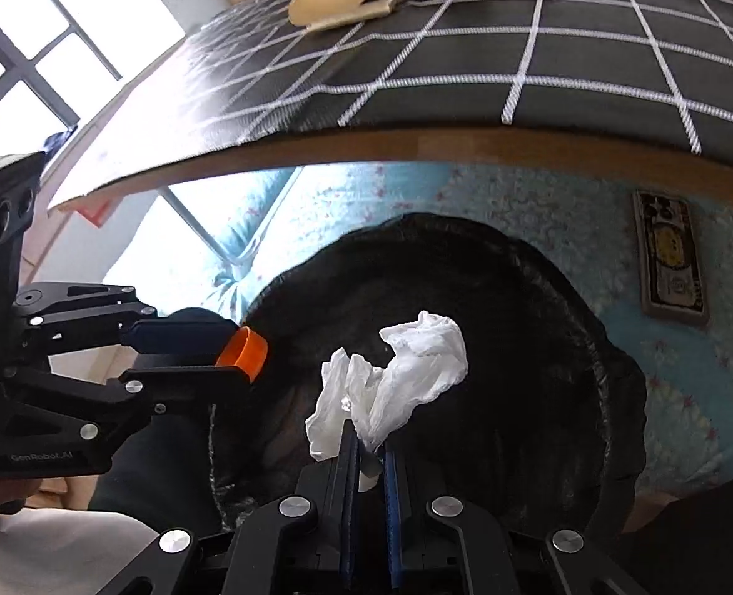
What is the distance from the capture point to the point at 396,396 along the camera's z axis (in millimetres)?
116

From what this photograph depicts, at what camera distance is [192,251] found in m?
0.64

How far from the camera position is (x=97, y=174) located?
9.59 inches

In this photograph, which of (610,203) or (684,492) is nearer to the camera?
(684,492)

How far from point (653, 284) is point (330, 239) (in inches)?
14.44

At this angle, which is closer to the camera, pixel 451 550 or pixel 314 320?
pixel 451 550

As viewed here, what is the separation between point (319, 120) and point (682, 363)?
34.4 cm

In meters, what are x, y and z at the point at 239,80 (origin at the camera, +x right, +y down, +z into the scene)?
(-0.075, -0.131, 0.193)

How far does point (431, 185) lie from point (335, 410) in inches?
14.44

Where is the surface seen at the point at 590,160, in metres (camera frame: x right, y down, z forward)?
(0.056, -0.036, 0.081)

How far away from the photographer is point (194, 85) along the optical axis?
0.24 metres

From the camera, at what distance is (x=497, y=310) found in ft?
0.68

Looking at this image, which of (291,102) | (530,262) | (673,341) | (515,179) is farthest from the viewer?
(515,179)

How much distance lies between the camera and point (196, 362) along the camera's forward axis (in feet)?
0.59

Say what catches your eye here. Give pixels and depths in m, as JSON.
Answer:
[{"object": "crumpled white tissue", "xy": [398, 372], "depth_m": 0.120}, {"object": "black bag", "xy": [598, 397], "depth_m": 0.135}, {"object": "cap", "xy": [247, 351], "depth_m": 0.161}]

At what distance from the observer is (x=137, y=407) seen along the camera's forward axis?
0.12 m

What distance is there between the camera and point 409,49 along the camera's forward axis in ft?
0.43

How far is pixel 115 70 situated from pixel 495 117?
2451 millimetres
